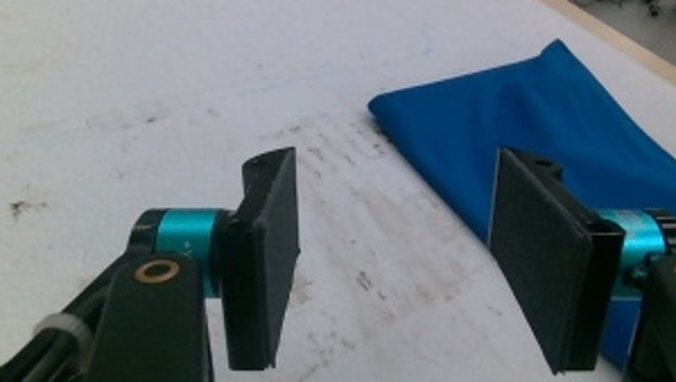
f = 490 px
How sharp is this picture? It's rather soft and low in detail, though the main shapes are easy to make out.
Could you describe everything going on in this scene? Two black, flat-faced gripper jaws with teal fittings reach in from the bottom left and right over a whitish surface with dark smudges. A piece of blue fabric lies on the right, partly behind the right jaw. A light brown edge of the surface shows in the top right corner, with a grey area beyond it.
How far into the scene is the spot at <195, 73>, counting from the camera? about 11.5 inches
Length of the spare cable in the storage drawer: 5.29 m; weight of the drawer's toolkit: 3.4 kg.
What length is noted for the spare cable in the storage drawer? The spare cable is noted as 5.29 m long.
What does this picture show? It shows an open black and teal gripper over a smudged whitish surface, with a folded-looking blue fabric on the right.
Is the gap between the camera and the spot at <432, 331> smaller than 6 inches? no
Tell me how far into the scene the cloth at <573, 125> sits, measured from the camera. about 12.6 inches
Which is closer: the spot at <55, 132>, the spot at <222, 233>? the spot at <222, 233>
